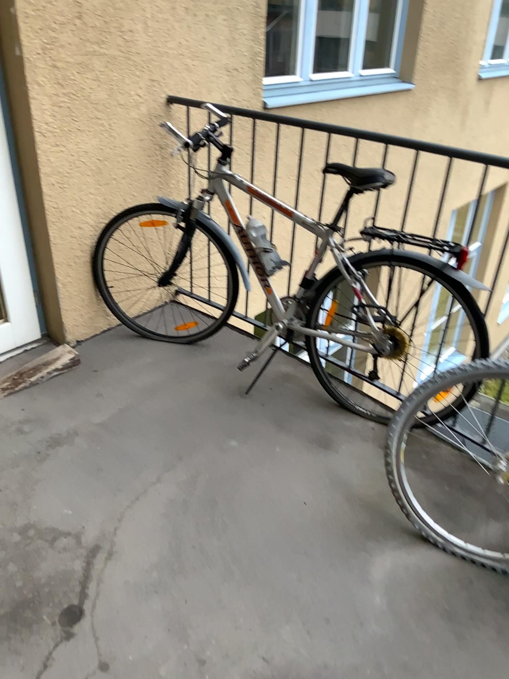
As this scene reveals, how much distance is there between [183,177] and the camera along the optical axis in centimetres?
287

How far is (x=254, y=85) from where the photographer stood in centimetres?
305

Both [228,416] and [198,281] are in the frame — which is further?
[198,281]

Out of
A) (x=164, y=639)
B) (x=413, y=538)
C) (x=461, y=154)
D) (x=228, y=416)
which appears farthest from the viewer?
(x=228, y=416)

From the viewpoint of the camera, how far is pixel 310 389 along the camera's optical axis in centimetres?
238

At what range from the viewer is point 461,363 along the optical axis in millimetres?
1828

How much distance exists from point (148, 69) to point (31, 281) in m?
1.08

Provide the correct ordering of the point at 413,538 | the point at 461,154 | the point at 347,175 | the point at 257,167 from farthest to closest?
the point at 257,167
the point at 347,175
the point at 461,154
the point at 413,538

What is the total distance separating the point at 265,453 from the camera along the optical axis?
6.64 feet

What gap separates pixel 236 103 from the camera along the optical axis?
2.97 metres

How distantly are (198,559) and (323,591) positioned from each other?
363 millimetres

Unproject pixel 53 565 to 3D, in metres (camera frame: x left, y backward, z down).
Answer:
(0.57, -1.59, 0.66)

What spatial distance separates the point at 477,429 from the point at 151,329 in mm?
1550

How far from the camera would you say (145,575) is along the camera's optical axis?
157cm

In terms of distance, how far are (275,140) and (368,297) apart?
74 cm

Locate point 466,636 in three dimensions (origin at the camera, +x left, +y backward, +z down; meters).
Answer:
(-0.54, -1.44, 0.78)

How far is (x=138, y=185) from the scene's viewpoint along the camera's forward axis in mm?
2678

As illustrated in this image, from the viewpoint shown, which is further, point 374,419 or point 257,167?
point 257,167

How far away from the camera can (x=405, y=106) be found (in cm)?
439

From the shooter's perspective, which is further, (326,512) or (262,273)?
(262,273)

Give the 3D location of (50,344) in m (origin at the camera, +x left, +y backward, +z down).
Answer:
(0.95, -2.64, 0.06)

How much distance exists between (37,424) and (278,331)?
1.01 m

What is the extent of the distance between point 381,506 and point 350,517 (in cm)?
12
